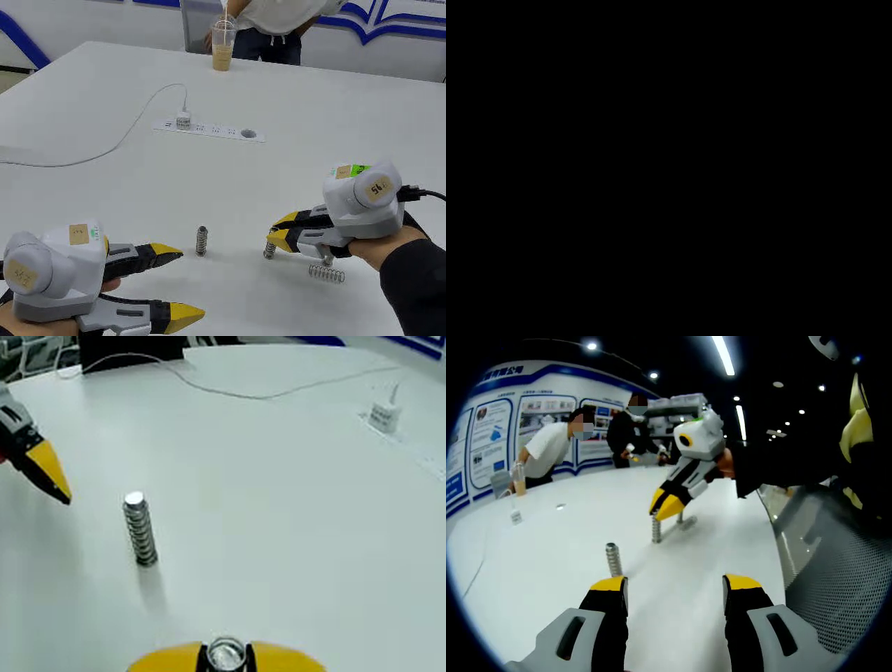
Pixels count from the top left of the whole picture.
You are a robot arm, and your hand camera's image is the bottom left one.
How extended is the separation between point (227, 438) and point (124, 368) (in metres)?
0.369

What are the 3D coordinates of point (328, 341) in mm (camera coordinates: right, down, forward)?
(996, -1533, 2520)

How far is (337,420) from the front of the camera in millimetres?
416

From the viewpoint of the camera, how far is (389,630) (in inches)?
6.88

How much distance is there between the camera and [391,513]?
26.5 centimetres

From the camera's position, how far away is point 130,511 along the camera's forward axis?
18.1 centimetres

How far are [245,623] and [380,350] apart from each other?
8.490 ft

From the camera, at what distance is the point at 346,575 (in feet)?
0.694

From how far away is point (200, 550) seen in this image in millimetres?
227

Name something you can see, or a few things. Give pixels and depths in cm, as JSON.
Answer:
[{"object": "spring", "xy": [140, 531], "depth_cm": 19.1}]

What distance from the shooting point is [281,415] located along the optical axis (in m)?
0.415

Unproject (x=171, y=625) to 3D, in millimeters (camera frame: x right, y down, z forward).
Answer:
(-32, 75, 179)

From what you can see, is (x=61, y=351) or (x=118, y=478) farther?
(x=61, y=351)

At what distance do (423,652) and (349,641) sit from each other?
5.7 cm

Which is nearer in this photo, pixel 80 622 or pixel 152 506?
pixel 80 622

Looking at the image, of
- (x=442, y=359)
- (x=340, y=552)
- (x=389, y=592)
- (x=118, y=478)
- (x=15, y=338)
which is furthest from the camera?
(x=15, y=338)

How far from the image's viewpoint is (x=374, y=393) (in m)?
0.543

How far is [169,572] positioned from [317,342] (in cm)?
310.1
